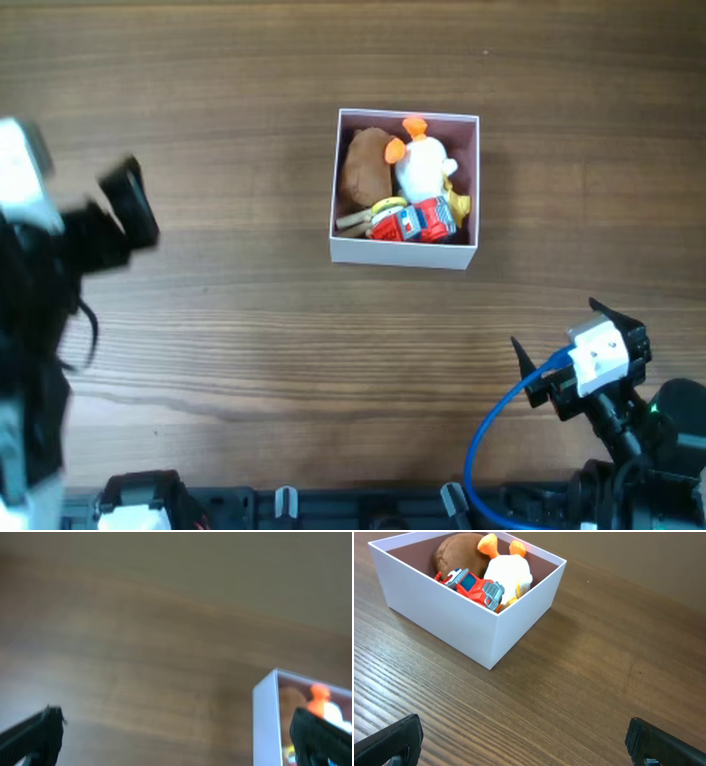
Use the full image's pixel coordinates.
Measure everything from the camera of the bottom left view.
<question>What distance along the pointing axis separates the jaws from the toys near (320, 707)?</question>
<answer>About 254 mm.</answer>
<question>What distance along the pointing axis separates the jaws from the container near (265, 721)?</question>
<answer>About 242 mm.</answer>
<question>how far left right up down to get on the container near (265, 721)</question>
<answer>156 mm right / 254 mm down.</answer>
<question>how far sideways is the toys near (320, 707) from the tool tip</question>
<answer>258 mm right.</answer>
